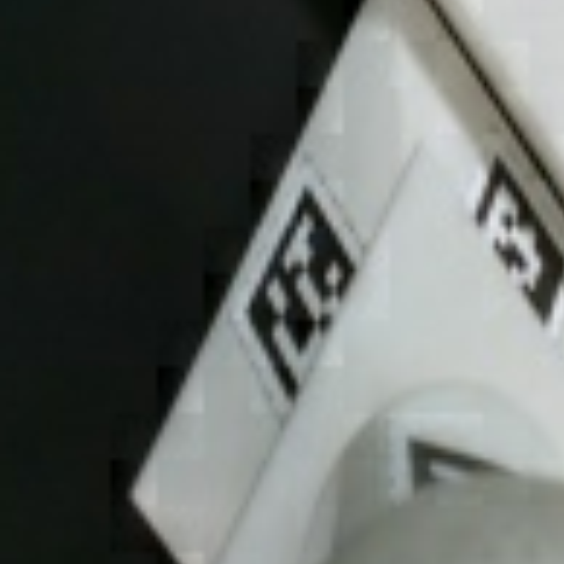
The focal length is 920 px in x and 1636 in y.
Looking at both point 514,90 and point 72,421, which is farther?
point 72,421

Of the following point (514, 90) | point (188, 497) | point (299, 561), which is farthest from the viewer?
point (188, 497)

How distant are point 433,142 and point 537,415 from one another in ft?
0.178

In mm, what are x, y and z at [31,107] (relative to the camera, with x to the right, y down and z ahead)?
(-52, -21, 205)

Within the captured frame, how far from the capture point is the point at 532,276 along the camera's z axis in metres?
0.184

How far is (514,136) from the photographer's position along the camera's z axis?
0.610 feet

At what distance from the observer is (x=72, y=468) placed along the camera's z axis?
0.208m

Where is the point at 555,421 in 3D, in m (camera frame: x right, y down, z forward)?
(0.042, 0.012, 0.137)

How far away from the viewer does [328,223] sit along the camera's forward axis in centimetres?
18.5

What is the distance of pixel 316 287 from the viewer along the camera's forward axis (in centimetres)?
18.4

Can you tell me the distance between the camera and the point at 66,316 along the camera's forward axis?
20.7 cm

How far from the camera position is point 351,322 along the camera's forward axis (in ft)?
0.457

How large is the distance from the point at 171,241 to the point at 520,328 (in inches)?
3.56

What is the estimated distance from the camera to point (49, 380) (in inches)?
8.18

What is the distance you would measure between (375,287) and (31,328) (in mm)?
96

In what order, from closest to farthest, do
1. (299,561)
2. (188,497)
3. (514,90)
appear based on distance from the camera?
(299,561)
(514,90)
(188,497)

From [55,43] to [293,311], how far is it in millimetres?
61

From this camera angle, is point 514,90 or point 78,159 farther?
point 78,159

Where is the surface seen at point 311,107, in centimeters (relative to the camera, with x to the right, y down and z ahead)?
(0.6, -2.1, 20.0)

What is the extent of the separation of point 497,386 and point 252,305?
2.63 inches

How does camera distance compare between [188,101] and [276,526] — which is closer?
[276,526]

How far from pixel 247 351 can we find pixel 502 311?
67 millimetres

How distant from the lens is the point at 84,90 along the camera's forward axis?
20.4 cm
